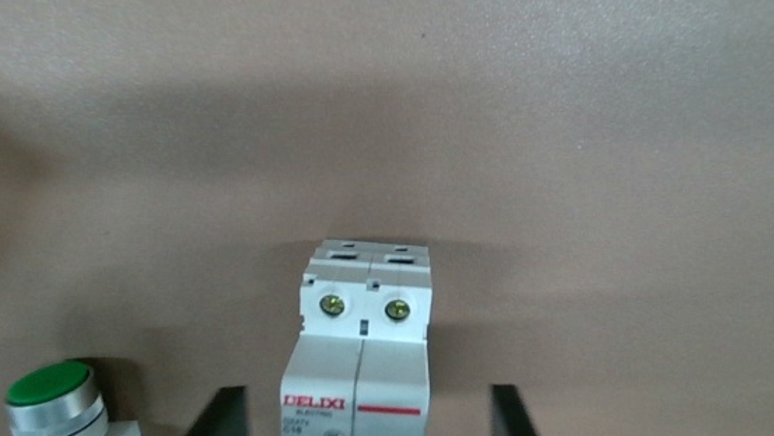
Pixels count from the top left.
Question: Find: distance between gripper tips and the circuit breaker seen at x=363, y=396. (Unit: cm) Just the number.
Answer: 3

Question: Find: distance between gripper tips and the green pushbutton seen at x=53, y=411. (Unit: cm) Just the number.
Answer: 11

